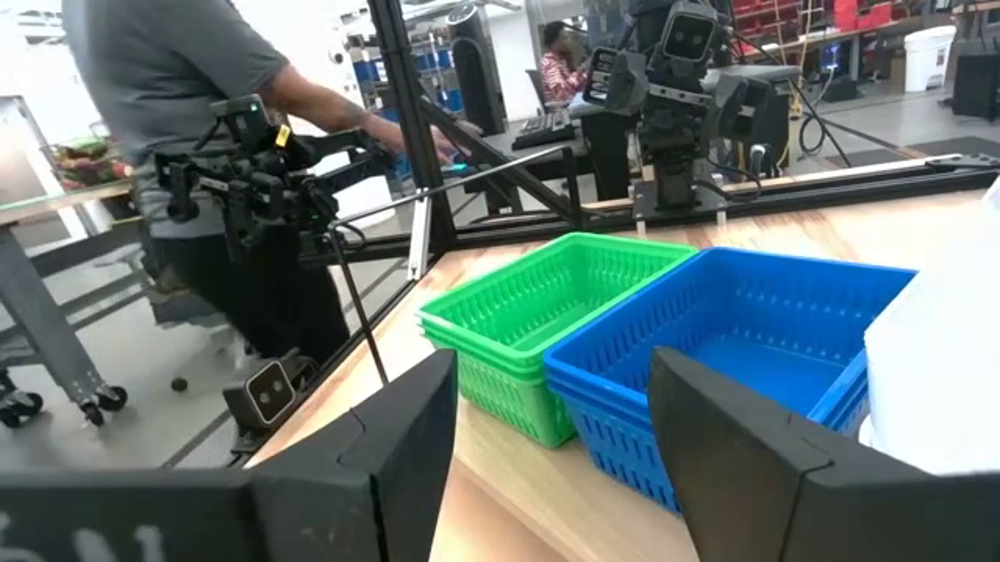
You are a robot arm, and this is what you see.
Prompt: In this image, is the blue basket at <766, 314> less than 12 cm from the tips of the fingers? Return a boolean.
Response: false

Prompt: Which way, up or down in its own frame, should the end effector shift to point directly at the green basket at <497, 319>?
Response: down

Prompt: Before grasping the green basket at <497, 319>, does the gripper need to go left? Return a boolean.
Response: true

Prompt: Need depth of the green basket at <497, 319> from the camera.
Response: 37.4 cm

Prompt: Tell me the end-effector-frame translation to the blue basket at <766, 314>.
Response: 14.7 cm to the right / 7.0 cm down / 18.6 cm forward

